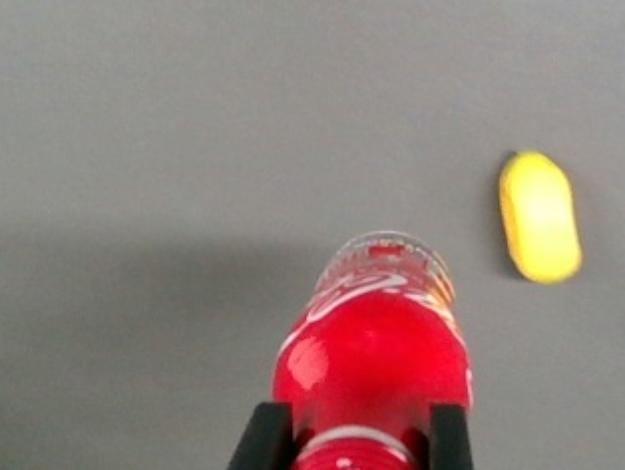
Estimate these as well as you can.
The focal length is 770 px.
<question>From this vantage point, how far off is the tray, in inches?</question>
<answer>not visible</answer>
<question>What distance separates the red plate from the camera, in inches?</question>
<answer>red plate not found</answer>
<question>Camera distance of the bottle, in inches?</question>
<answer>6.1 inches</answer>
